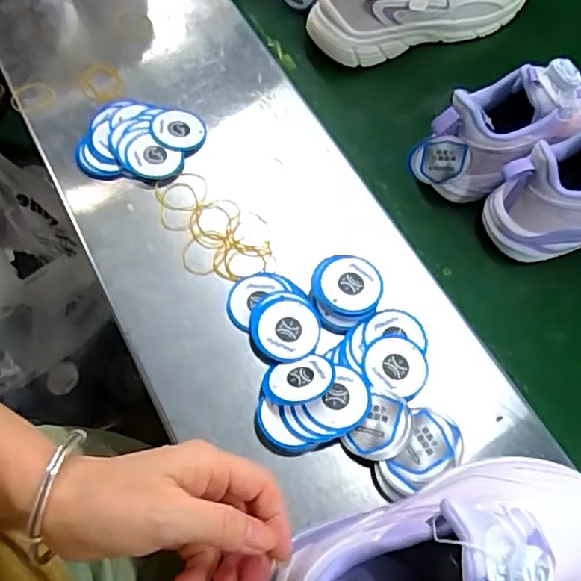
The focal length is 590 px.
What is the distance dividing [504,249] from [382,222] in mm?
112

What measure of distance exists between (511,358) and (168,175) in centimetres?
32.8

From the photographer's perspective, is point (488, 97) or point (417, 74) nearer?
point (488, 97)

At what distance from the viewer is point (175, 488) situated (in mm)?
287

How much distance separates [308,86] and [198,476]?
43.3 cm

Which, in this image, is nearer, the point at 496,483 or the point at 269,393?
the point at 496,483

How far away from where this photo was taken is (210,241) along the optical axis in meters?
0.483

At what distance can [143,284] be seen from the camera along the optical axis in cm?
46.4

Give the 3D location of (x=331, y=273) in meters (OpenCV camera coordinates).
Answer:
(0.032, -0.013, 0.452)

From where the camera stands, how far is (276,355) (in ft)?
1.420

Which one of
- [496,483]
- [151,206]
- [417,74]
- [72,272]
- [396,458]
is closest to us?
[496,483]

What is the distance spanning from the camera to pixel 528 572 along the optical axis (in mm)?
257

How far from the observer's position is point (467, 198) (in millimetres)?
535

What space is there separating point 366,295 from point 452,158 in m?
0.150

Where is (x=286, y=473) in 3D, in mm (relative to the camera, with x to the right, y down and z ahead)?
(-3, 126, 407)

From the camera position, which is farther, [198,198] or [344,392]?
[198,198]

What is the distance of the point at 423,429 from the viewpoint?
15.99 inches

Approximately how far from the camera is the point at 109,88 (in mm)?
558

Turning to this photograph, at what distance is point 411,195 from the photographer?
1.799 feet

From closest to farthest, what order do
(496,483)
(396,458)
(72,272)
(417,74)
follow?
(496,483), (396,458), (417,74), (72,272)

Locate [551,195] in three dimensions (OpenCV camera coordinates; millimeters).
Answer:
(204, -74, 463)

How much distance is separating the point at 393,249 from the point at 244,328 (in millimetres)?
142

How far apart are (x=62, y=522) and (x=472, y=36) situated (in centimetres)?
60.3
